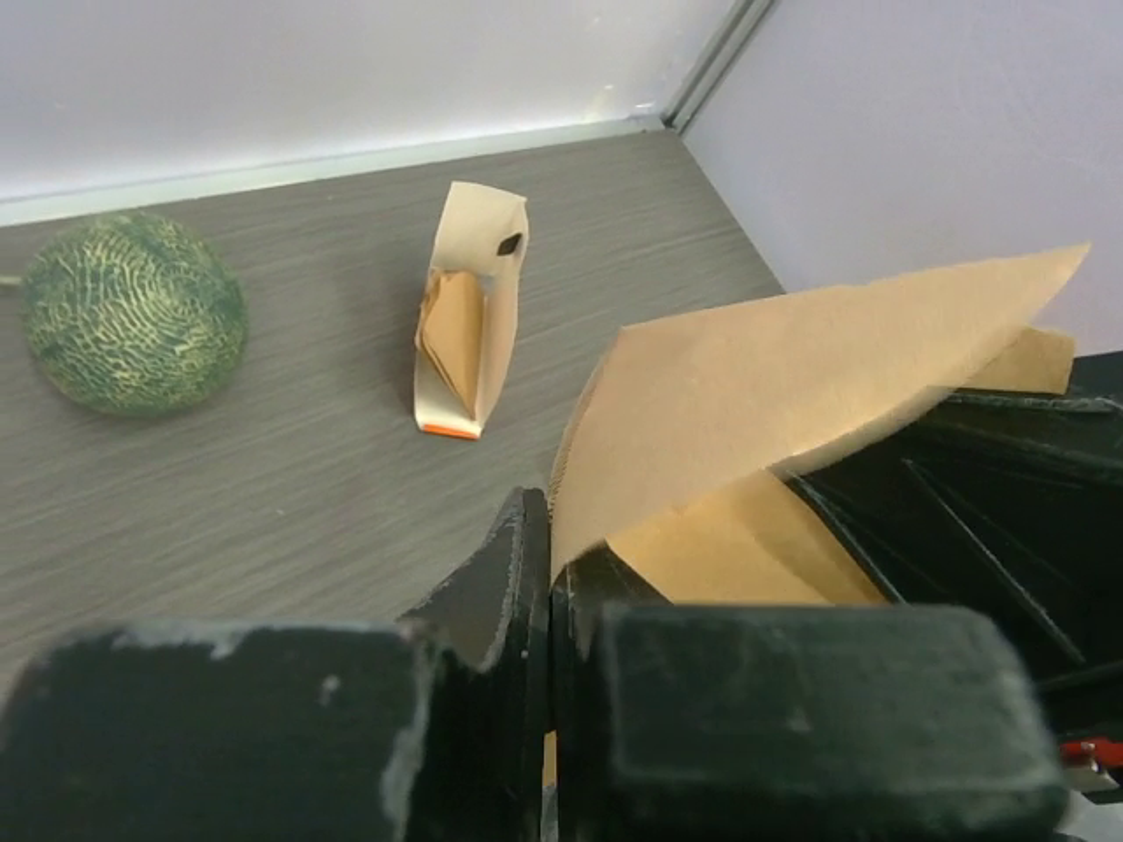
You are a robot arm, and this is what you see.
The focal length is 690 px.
Q1. Need to know how long the paper at pixel <469, 307> is before moving on. I need it in m. Answer in a sentence.
A1. Physically, the paper at pixel <469, 307> is about 0.185 m in length.

Q2. What width must the gripper clear to close on the paper at pixel <469, 307>, in m? Answer in a sentence.
A2. For the paper at pixel <469, 307>, the width is 0.071 m.

Q3. distance camera the green textured ball
I need it in m. Answer in a sentence.
A3. Along the camera's viewing axis, the green textured ball is 0.368 m out.

Q4. Can you tell how far the paper at pixel <469, 307> is from the camera, in m? Answer in a sentence.
A4. The photo places the paper at pixel <469, 307> at a depth of 0.523 m.

